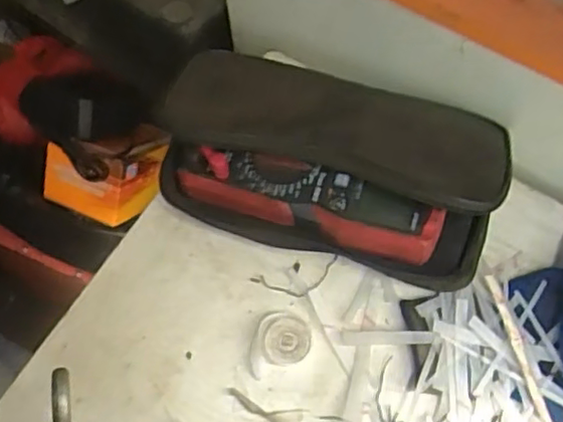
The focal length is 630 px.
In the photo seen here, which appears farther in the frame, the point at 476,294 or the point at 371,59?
the point at 371,59

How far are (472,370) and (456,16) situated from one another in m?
0.233

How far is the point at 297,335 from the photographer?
1.405 feet

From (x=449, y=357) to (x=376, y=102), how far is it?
184mm

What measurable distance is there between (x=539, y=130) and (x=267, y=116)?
0.644ft

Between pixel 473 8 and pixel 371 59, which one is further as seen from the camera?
pixel 371 59

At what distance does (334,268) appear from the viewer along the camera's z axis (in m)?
0.456

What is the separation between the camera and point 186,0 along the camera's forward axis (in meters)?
0.568

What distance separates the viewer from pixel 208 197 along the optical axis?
1.480 ft

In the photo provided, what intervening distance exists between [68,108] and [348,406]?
1.641 feet

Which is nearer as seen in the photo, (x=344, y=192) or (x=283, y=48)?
(x=344, y=192)

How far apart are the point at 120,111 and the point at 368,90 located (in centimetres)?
38.4

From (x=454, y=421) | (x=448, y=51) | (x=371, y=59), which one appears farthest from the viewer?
(x=371, y=59)

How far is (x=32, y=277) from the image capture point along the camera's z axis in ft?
3.982

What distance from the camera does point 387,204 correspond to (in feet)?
1.412

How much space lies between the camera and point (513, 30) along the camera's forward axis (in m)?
0.416

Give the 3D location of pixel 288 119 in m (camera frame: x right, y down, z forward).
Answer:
(0.004, -0.063, 0.434)

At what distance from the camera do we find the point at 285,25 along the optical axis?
0.530m

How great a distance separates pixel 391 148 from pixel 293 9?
15.6cm

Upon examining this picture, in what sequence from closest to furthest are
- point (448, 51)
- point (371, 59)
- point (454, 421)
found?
point (454, 421), point (448, 51), point (371, 59)

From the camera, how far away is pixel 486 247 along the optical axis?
1.512ft

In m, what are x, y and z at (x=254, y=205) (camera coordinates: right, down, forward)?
(-0.018, -0.004, 0.439)

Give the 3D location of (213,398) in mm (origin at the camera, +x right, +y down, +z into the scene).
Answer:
(-46, 126, 422)
